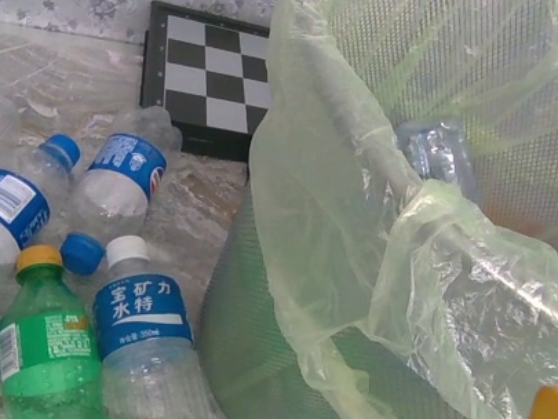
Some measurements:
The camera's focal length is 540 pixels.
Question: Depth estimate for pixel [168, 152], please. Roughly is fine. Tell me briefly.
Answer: Approximately 0.46 m.

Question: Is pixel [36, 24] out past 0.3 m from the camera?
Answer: Yep

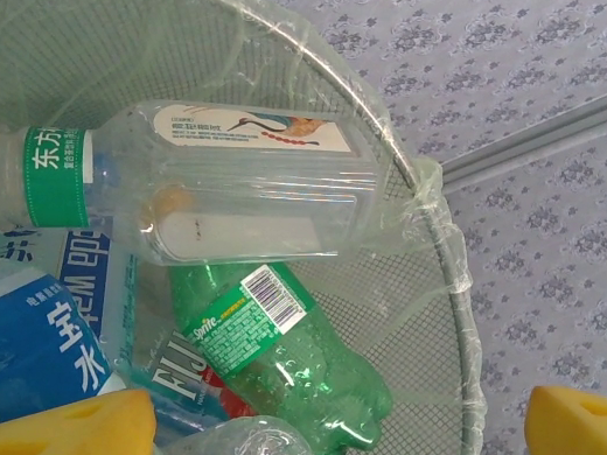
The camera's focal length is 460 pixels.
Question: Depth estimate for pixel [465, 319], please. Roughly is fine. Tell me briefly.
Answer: Approximately 0.23 m.

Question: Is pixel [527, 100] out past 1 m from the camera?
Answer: Nope

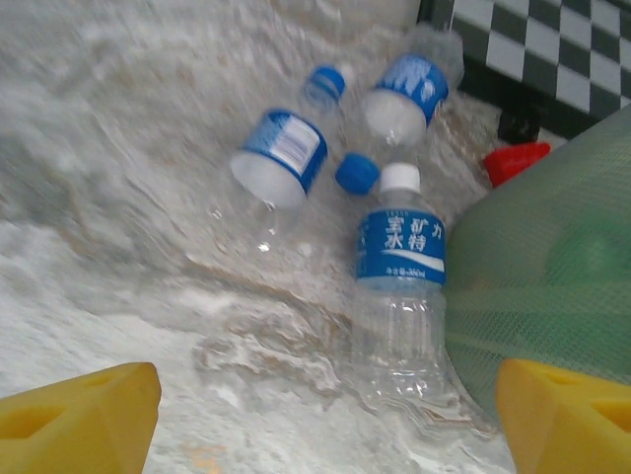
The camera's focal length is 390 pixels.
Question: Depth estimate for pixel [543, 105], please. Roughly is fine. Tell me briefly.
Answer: Approximately 0.37 m.

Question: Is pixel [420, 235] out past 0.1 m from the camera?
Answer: Yep

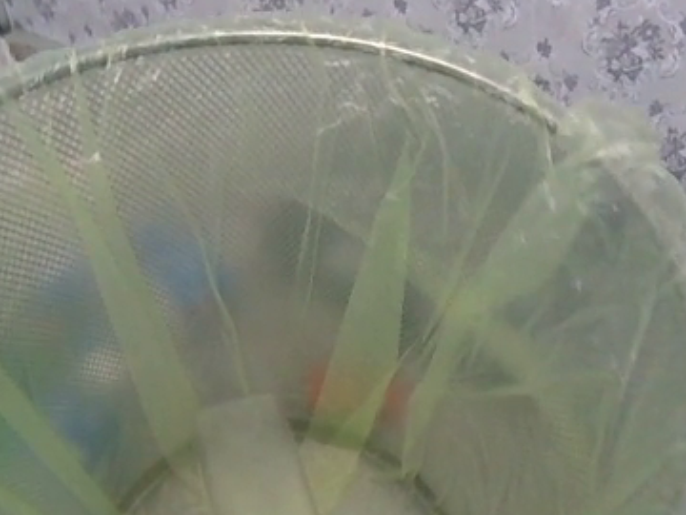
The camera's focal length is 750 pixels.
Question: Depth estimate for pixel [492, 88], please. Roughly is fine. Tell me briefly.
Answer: Approximately 0.28 m.

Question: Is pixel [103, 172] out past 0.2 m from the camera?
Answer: Yep

